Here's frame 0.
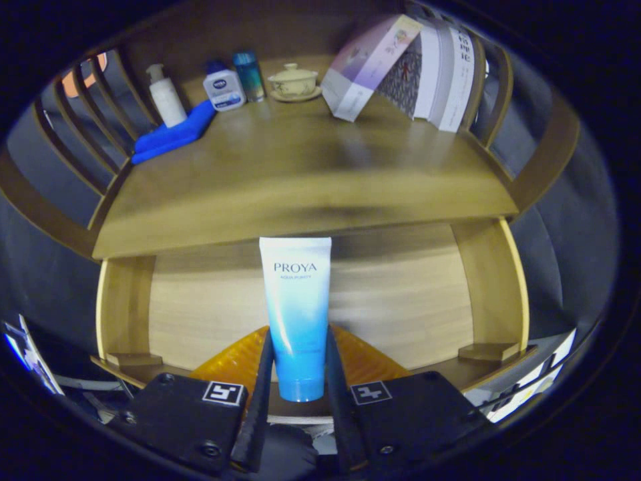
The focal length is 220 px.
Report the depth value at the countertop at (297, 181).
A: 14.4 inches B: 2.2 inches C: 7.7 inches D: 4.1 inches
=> C: 7.7 inches
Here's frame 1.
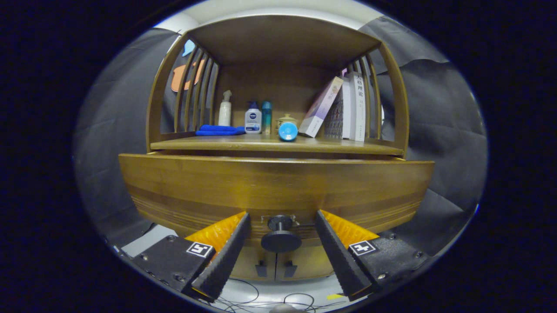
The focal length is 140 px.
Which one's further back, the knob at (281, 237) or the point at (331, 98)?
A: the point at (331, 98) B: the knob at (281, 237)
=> A: the point at (331, 98)
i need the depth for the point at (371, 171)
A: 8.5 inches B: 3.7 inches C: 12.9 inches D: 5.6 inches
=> D: 5.6 inches
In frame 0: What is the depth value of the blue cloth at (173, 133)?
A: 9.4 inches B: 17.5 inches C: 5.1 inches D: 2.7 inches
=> A: 9.4 inches
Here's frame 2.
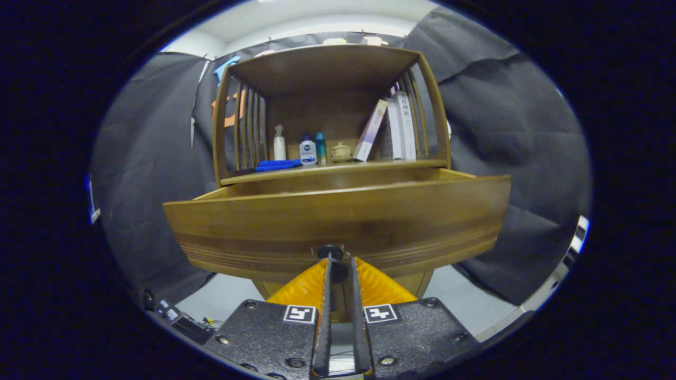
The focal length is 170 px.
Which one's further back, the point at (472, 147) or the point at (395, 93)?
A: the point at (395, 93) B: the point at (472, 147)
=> B: the point at (472, 147)
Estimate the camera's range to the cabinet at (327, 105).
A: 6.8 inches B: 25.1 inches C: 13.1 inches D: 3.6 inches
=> B: 25.1 inches
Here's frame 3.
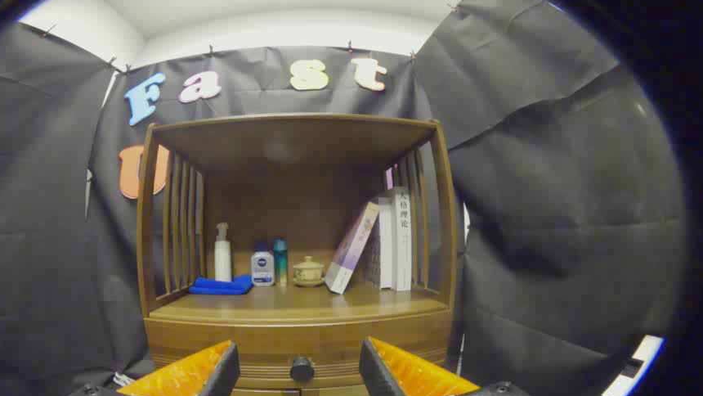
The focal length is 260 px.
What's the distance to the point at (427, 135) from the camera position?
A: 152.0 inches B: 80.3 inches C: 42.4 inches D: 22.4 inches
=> D: 22.4 inches
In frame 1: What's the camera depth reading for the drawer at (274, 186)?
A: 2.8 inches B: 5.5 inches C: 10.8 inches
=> B: 5.5 inches
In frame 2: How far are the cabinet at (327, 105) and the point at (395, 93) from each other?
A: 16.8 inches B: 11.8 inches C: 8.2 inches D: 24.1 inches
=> B: 11.8 inches
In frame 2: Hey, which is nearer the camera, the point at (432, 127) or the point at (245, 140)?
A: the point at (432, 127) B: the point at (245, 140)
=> B: the point at (245, 140)
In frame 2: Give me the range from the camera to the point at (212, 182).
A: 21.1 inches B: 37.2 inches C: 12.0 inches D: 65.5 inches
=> B: 37.2 inches
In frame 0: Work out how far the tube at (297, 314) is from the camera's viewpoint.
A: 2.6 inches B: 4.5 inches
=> B: 4.5 inches
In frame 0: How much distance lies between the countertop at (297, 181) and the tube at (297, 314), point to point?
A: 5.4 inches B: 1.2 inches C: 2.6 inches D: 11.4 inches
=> A: 5.4 inches
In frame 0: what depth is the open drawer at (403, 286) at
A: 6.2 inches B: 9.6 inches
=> B: 9.6 inches
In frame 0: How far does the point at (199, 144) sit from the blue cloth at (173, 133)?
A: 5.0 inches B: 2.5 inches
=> B: 2.5 inches
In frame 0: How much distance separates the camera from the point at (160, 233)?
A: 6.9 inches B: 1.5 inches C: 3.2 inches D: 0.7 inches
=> A: 6.9 inches
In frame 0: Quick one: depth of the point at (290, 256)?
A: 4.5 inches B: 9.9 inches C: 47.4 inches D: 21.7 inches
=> A: 4.5 inches
